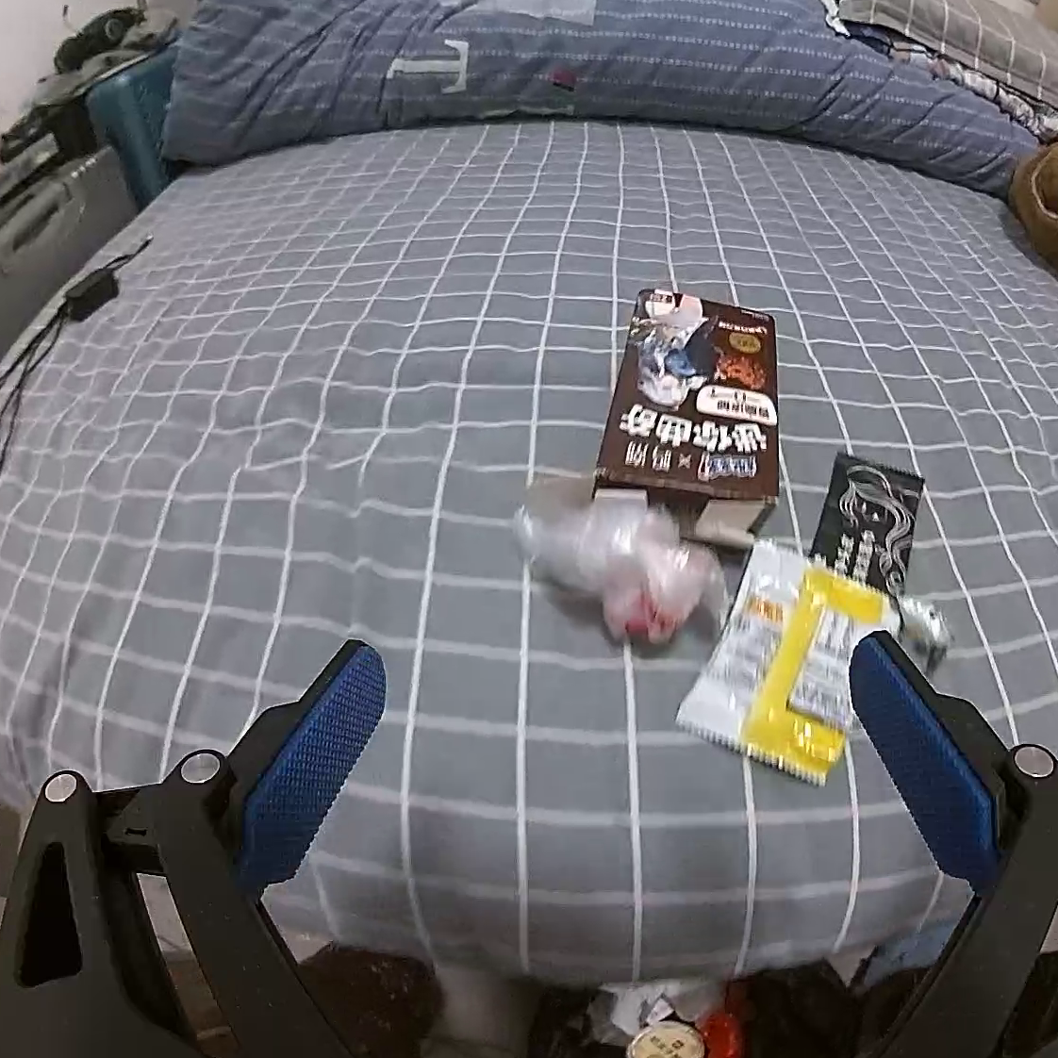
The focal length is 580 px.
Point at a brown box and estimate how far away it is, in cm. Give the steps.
Location: (690, 433)
Opposite edges: (613, 397), (777, 437)
Apparent span = √((777 - 613)² + (437 - 397)²) = 169 px
Physical span ≈ 8.9 cm
Depth = focal length · physical span / apparent span = 580 · 8.9 / 169 = 30.5 cm
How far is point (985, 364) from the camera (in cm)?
42.4
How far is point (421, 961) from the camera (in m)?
0.198
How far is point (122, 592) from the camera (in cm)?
24.3
